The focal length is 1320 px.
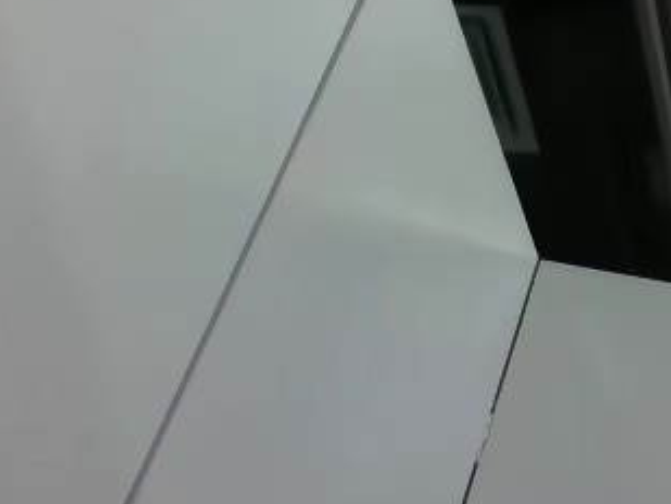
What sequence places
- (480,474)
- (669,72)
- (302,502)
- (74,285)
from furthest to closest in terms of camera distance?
(669,72) → (480,474) → (302,502) → (74,285)

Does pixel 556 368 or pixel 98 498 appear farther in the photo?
pixel 556 368

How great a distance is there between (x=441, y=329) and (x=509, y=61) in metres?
2.126

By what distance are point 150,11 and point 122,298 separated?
0.125 m

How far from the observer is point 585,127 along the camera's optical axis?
309.8cm

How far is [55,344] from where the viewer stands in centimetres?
53.1

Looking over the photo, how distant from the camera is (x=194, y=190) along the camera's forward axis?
0.612 metres

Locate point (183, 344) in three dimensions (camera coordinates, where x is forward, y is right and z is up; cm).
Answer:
(61.0, -7.0, -4.2)

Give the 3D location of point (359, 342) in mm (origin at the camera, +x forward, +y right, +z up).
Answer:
(785, 14, -54)

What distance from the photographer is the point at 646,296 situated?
107.7 cm

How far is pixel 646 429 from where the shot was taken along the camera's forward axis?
3.277 feet

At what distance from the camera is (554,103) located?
304.5 centimetres

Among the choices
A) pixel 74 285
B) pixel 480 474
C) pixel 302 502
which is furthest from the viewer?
pixel 480 474

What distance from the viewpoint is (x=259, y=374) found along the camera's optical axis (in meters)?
0.677

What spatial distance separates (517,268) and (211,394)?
18.16 inches

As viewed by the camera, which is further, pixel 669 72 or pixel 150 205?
pixel 669 72

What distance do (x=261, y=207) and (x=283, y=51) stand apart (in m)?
0.082

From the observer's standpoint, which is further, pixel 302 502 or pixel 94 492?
pixel 302 502

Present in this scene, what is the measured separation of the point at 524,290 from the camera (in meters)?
1.069

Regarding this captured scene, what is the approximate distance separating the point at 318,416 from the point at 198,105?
0.211 m

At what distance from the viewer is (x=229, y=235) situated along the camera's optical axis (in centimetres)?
64.2

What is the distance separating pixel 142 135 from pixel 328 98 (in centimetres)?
17.8

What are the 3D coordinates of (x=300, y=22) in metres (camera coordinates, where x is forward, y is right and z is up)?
(0.693, -0.018, 0.121)
